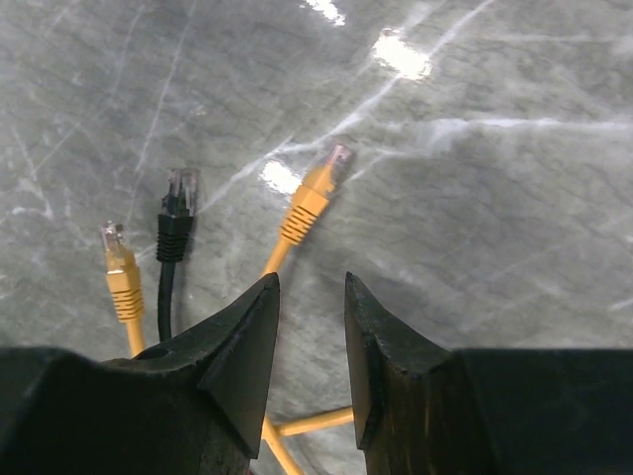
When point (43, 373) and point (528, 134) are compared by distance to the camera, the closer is point (43, 373).
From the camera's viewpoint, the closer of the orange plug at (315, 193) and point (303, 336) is the orange plug at (315, 193).
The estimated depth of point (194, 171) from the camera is 17.6 cm.
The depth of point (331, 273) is 17.7 cm.
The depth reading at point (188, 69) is 16.4 cm.
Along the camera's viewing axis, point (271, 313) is 13.5 cm out.
